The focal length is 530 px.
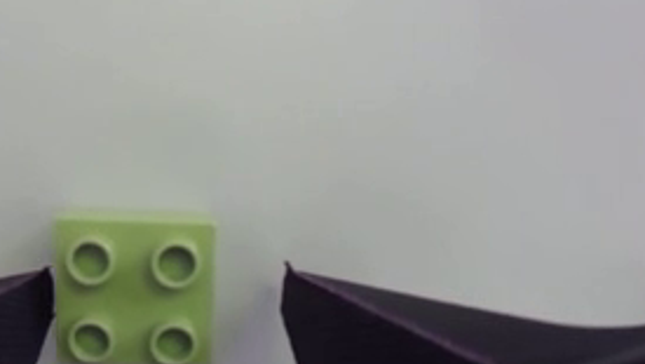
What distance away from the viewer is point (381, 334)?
73mm

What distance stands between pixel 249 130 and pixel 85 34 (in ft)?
0.14

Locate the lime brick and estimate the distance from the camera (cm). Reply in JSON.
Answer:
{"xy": [137, 299], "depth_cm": 9.8}

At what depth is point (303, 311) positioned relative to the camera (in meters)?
0.10

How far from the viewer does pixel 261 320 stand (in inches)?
4.86

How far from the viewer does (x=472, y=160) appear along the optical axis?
0.14m

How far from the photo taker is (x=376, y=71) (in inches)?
5.04

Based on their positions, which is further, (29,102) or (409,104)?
(409,104)

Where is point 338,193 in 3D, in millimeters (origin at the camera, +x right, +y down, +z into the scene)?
(4, 3, 127)

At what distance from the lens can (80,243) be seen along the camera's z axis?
3.67 inches

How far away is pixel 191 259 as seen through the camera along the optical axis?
0.331 feet

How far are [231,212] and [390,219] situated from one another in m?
0.04

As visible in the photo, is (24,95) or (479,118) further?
(479,118)

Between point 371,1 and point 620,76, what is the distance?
0.09m

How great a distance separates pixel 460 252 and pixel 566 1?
0.268 ft

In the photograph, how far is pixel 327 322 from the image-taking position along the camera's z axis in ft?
0.30

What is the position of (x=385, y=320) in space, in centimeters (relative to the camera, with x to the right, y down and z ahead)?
(1.0, 1.9, 7.3)

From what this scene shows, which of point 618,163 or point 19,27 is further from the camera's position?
point 618,163
